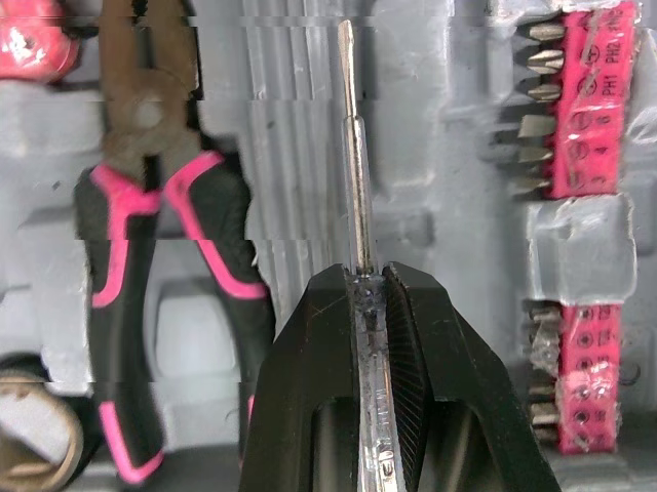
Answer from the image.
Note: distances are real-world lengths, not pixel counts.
distance from the point at (x=268, y=363) to the point at (x=549, y=416) is roughly 96mm
Checking the point at (x=268, y=363) against the point at (x=48, y=60), the farther from the camera turns out to be the point at (x=48, y=60).
The distance from the camera to the point at (x=134, y=277) is 115mm.
Looking through the camera, the point at (x=524, y=196) is about 113mm away.
The real-world distance between the point at (x=524, y=196) and the point at (x=48, y=60) is approximately 132mm.
The segment joining the point at (x=134, y=277) and the point at (x=93, y=99) has a length of 50mm.
In this image, the depth of the point at (x=549, y=416) is roughly 119mm.
